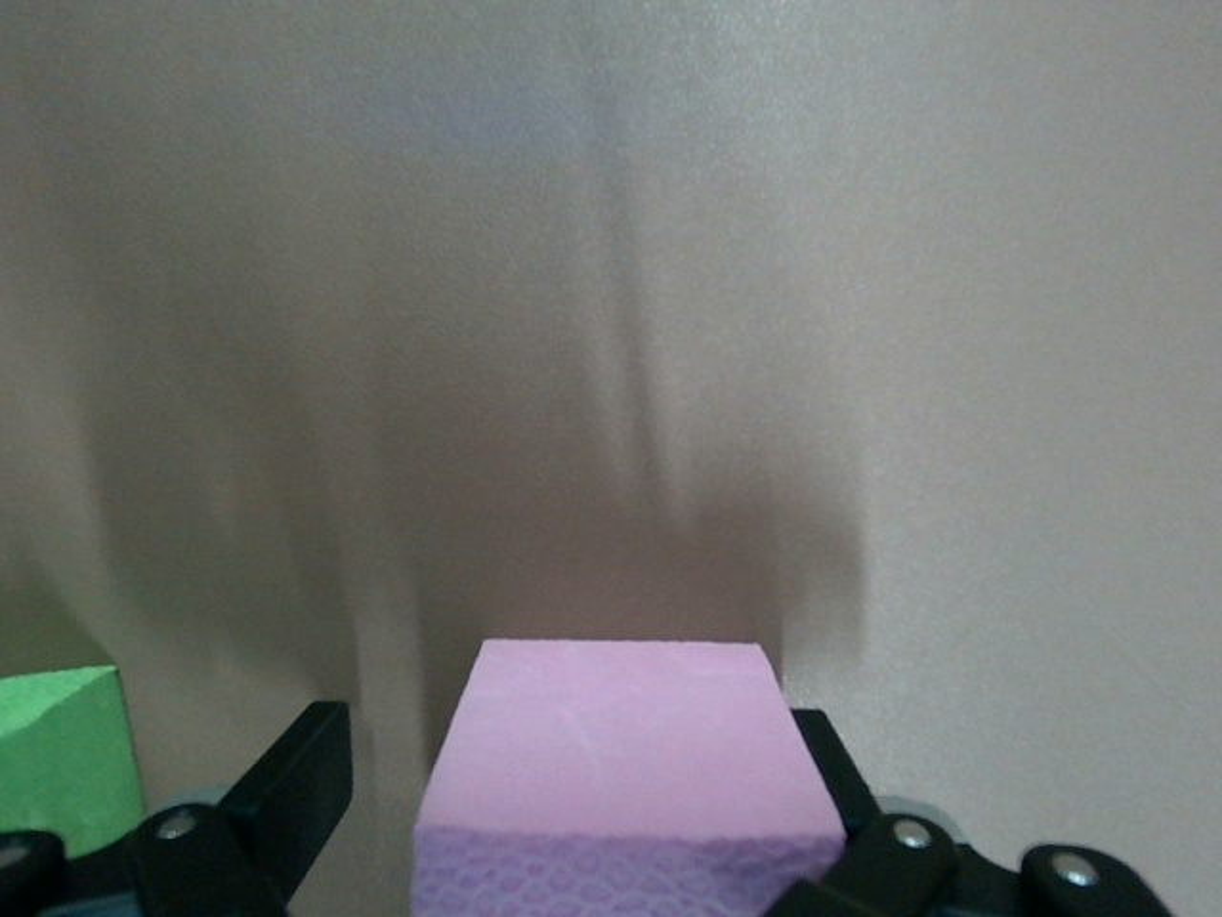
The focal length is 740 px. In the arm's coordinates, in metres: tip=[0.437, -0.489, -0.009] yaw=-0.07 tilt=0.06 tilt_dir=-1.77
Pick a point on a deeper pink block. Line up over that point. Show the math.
Deeper pink block: at (617, 778)
Where the gripper would land: (570, 746)
Offset right in the image: about 0.012 m
Offset up in the image: about 0.021 m (measured in the arm's xy plane; from this camera angle, the point appears below the landing spot)
Image right, in the arm's axes = (cos(yaw), sin(yaw)) = (cos(-0.07), sin(-0.07)) = (0.998, -0.070)
Image up, in the arm's axes = (-sin(yaw), cos(yaw)) = (0.070, 0.998)
Move = offset right * image right + offset up * image up = 0.012 * (0.998, -0.070) + 0.021 * (0.070, 0.998) = (0.013, 0.020) m
Target = tip + move = (0.437, -0.489) + (0.013, 0.020) = (0.450, -0.469) m
Length of the move = sqrt(0.013^2 + 0.020^2) = 0.024 m
Lined up to begin with (within 0.02 m)? 0.024 >= 0.02, so no
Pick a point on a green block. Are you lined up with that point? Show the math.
Green block: at (69, 778)
Where the gripper would land: (570, 746)
Offset right in the image: about -0.100 m
Offset up in the image: about 0.004 m
Image right, in the arm's axes = (cos(yaw), sin(yaw)) = (cos(-0.07), sin(-0.07)) = (0.998, -0.070)
Image up, in the arm's axes = (-sin(yaw), cos(yaw)) = (0.070, 0.998)
Move = offset right * image right + offset up * image up = -0.100 * (0.998, -0.070) + 0.004 * (0.070, 0.998) = (-0.100, 0.011) m
Target = tip + move = (0.437, -0.489) + (-0.100, 0.011) = (0.337, -0.478) m
Length of the move = sqrt((-0.100)^2 + 0.011^2) = 0.101 m
Lined up (within 0.02 m)? 0.101 >= 0.02, so no
